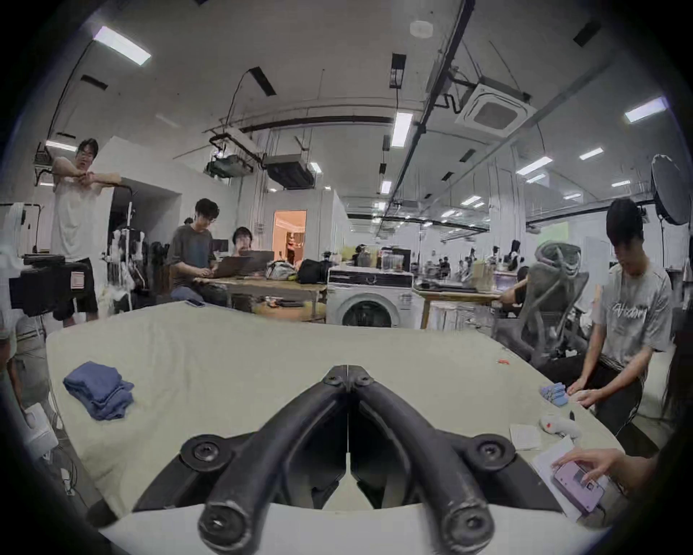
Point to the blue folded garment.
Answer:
(98, 390)

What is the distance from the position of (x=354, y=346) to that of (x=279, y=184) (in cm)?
683.5

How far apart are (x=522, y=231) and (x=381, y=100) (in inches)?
216.96

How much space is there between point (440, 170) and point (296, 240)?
6782 mm

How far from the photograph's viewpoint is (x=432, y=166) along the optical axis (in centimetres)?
745.8

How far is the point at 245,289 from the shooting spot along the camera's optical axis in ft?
4.909

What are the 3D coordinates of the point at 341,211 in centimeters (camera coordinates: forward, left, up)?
(750.9, 16.7, 249.0)

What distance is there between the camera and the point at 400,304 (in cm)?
137.0

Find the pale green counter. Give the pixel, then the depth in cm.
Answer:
(233, 344), 70.1 cm

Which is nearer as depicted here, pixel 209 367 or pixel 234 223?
pixel 209 367

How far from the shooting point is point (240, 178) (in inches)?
218.11

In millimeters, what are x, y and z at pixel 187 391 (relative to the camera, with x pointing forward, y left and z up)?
(368, 407, -292)

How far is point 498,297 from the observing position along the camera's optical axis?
4.054ft

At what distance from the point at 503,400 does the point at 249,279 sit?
1575mm

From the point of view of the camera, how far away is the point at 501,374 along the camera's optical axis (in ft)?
1.758

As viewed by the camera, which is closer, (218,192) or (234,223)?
(218,192)

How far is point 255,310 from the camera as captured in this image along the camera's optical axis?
171.4cm

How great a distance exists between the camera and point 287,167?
15.878 ft

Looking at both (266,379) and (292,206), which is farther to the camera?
(292,206)
